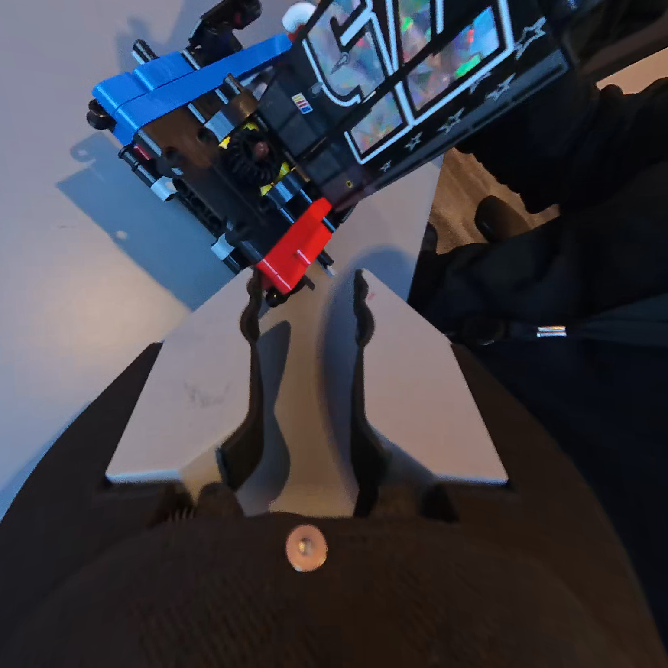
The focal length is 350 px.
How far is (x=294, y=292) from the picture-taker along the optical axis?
6.70 inches

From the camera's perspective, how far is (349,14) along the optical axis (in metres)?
0.104

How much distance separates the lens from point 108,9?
0.144 m

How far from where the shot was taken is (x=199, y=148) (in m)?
0.122

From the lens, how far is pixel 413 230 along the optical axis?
283mm

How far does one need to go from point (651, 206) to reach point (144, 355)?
319mm

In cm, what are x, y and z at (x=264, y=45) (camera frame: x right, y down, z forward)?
(-3.2, -13.0, 14.4)

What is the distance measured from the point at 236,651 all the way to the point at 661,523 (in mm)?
227

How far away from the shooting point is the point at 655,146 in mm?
315

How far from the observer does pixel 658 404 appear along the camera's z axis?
203 mm

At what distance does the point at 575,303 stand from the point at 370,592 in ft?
0.877

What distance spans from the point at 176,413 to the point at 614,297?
274 mm

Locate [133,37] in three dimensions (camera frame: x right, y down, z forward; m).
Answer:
(-0.098, -0.145, 0.151)

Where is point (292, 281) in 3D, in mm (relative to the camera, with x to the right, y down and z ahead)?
(-18, -22, 139)

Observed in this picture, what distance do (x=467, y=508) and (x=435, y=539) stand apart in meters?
0.011

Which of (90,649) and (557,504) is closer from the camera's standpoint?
(90,649)

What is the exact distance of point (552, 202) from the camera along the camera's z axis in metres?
0.413

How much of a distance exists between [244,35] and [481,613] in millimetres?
276

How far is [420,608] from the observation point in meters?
0.048
